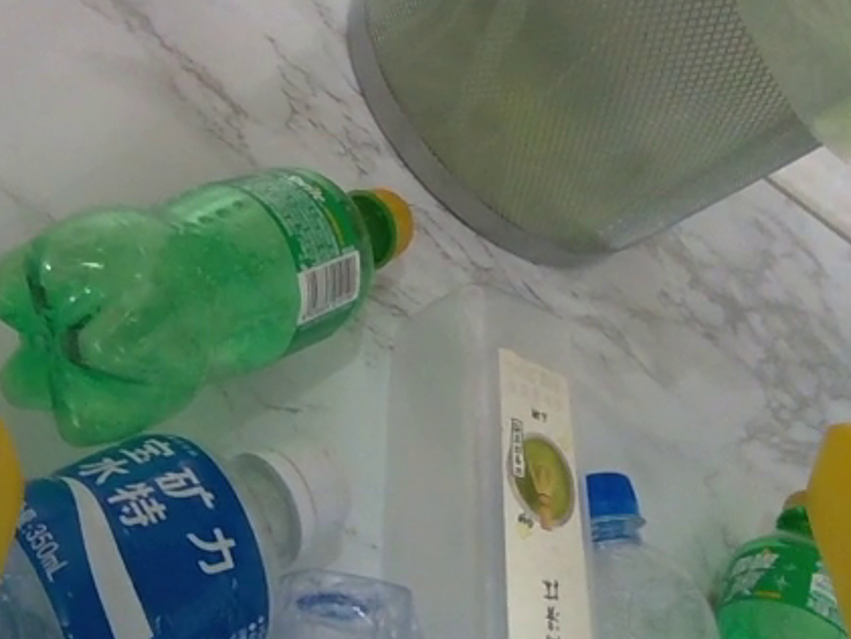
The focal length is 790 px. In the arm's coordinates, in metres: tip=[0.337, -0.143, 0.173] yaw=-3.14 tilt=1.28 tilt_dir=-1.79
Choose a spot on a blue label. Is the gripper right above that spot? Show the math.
Blue label: at (136, 536)
Going straight down, the gripper lands at: (118, 611)
Error right in the picture ~ 0.000 m
Error up in the picture ~ 0.014 m
Picture right, in the arm's axes = (cos(yaw), sin(yaw)) = (cos(-3.14), sin(-3.14)) = (-1.000, -0.002)
Picture up, in the arm's axes = (-sin(yaw), cos(yaw)) = (0.002, -1.000)
Move = error right * picture right + error up * picture up = 0.000 * (-1.000, -0.002) + 0.014 * (0.002, -1.000) = (0.000, -0.014) m
New position = tip + move = (0.337, -0.143) + (0.000, -0.014) = (0.337, -0.157) m
Distance to move = sqrt(0.000**2 + (-0.014)**2) = 0.014 m
Lined up (within 0.02 m)? 0.014 < 0.02, so yes
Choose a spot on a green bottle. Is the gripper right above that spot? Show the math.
Green bottle: at (136, 304)
Going straight down, the gripper lands at: (118, 611)
Error right in the picture ~ -0.012 m (measured parallel to the ground, though from here the point appears right of the landing spot)
Error up in the picture ~ 0.069 m
Picture right, in the arm's axes = (cos(yaw), sin(yaw)) = (cos(-3.14), sin(-3.14)) = (-1.000, -0.002)
Picture up, in the arm's axes = (-sin(yaw), cos(yaw)) = (0.002, -1.000)
Move = error right * picture right + error up * picture up = -0.012 * (-1.000, -0.002) + 0.069 * (0.002, -1.000) = (0.012, -0.069) m
New position = tip + move = (0.337, -0.143) + (0.012, -0.069) = (0.349, -0.212) m
Distance to move = sqrt(0.012**2 + (-0.069)**2) = 0.070 m
Lined up (within 0.02 m)? 0.070 >= 0.02, so no
